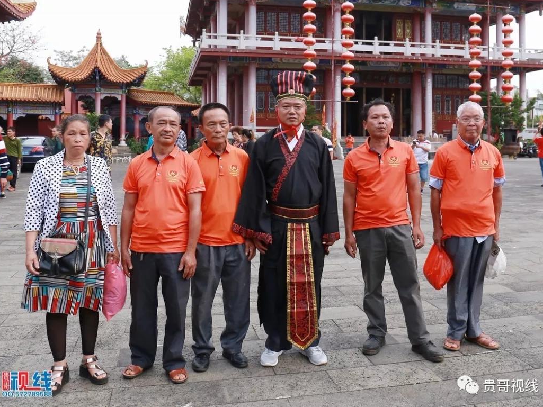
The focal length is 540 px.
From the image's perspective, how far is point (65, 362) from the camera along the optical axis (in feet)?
9.74

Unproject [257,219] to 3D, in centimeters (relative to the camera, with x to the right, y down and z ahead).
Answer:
(-8, 9, 316)

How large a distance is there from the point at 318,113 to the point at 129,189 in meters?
22.7

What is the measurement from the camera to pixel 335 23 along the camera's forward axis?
24.3 metres

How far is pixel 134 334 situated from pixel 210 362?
19.6 inches

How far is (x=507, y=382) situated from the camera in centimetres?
295

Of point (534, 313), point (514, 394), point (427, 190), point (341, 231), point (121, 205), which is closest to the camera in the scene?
point (514, 394)

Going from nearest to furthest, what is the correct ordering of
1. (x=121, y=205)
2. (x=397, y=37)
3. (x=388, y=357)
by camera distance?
1. (x=388, y=357)
2. (x=121, y=205)
3. (x=397, y=37)

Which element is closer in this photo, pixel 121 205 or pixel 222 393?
pixel 222 393

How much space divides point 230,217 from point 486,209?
5.34 feet

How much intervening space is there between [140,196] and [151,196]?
80 mm

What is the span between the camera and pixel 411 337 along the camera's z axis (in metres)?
3.37

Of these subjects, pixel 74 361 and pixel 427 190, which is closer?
pixel 74 361

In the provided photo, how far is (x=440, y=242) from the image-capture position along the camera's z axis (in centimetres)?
354

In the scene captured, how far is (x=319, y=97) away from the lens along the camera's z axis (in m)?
25.5

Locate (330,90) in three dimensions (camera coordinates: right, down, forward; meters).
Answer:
(2.72, -5.18, 24.70)

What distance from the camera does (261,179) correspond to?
320cm

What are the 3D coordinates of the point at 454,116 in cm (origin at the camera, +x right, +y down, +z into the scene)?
(904, -431, 2655)

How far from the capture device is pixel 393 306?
14.3ft

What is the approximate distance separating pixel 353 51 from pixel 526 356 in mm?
22304

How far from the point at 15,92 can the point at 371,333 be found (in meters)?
24.5

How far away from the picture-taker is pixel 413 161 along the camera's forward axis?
3457 mm
